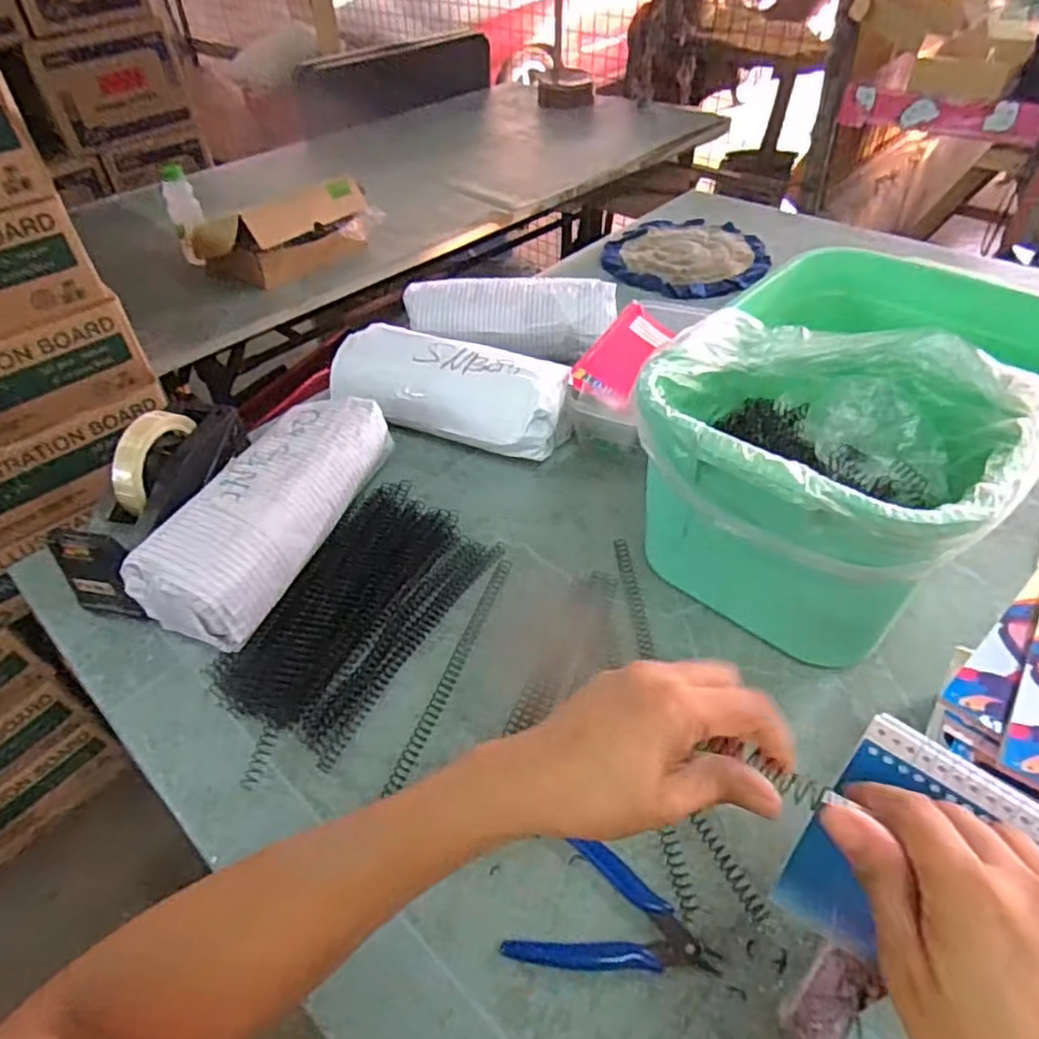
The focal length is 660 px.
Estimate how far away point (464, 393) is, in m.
0.684
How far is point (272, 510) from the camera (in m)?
0.570
